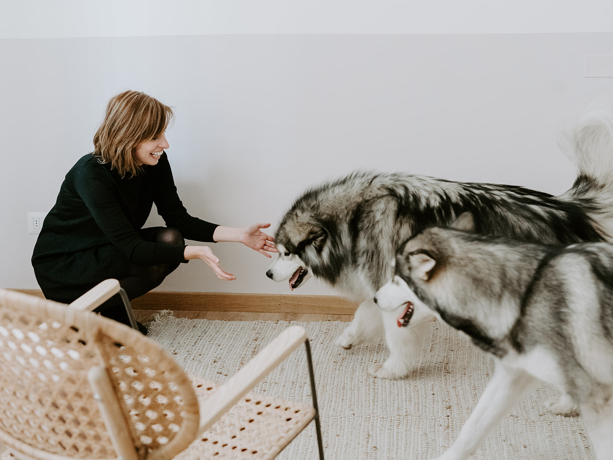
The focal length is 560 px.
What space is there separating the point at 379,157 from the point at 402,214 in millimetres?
569

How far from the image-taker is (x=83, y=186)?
203 centimetres

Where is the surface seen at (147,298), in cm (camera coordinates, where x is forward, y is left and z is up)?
(263, 74, -32)

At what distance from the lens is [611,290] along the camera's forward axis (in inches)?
46.1

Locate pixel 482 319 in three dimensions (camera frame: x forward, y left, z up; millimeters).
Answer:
(1240, -396, -201)

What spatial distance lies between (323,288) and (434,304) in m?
1.26

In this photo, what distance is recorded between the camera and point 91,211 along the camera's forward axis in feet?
6.66

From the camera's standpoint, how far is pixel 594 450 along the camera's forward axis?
1.28 m

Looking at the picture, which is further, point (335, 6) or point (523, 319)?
point (335, 6)

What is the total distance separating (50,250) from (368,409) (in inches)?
53.7

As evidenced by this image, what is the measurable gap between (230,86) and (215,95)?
8 cm

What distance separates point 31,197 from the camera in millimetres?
2544

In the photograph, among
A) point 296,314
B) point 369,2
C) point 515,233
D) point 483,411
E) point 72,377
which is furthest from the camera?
point 296,314

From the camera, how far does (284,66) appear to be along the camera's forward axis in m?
2.26

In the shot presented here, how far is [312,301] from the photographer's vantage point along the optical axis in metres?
2.54

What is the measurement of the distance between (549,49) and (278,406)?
1705 mm

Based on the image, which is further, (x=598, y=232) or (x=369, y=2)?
(x=369, y=2)

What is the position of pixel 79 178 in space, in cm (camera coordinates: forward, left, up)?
(205, 83, 19)

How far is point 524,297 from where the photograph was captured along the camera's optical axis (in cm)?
121

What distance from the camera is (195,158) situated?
243 centimetres

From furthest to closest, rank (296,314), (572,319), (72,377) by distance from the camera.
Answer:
(296,314)
(572,319)
(72,377)

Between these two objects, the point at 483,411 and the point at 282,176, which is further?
the point at 282,176

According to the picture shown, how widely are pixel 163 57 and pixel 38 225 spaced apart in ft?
3.18
